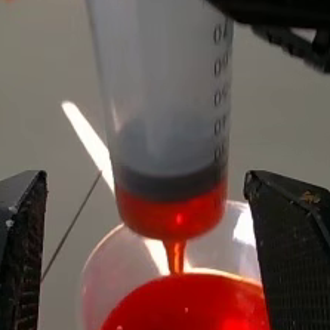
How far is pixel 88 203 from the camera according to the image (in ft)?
1.278

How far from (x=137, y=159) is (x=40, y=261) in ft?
0.321

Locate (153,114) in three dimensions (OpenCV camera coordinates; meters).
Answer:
(-0.004, -0.015, 0.169)

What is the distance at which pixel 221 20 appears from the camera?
156mm

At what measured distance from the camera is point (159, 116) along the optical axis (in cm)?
16.9

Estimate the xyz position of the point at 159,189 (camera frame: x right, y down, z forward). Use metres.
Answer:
(-0.002, 0.008, 0.185)

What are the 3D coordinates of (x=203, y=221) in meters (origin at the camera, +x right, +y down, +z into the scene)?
(0.012, 0.019, 0.198)

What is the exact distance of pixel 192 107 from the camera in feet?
0.555

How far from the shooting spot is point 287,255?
8.5 centimetres

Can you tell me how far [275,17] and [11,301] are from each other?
0.365ft

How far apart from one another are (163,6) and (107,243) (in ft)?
0.329

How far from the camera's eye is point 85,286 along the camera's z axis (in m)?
0.207

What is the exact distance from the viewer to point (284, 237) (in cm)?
8.7

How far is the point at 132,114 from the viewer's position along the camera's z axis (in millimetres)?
171

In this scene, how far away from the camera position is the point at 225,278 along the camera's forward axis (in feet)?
0.783
